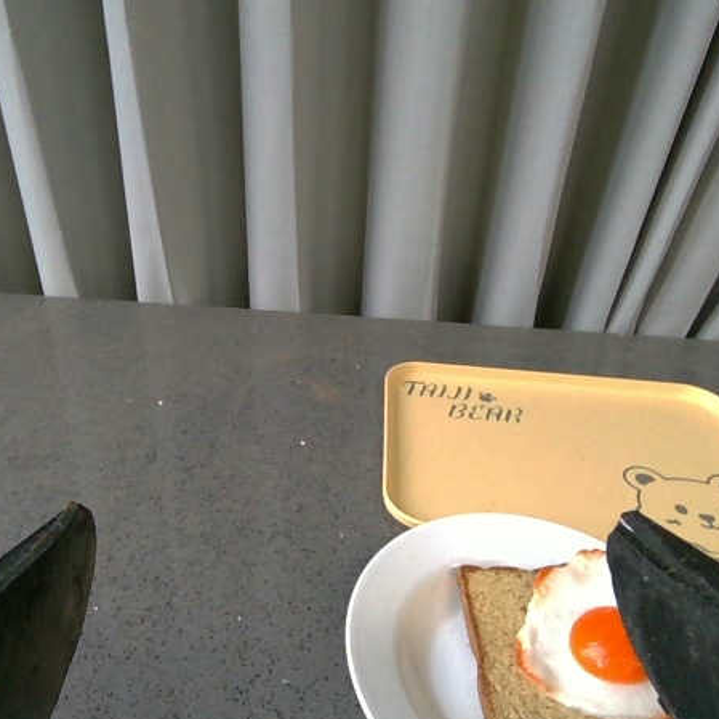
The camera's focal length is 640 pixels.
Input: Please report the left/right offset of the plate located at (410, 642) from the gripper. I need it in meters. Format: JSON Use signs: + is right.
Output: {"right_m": 0.059}
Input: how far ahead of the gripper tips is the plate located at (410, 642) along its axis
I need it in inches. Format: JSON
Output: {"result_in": 6.3}
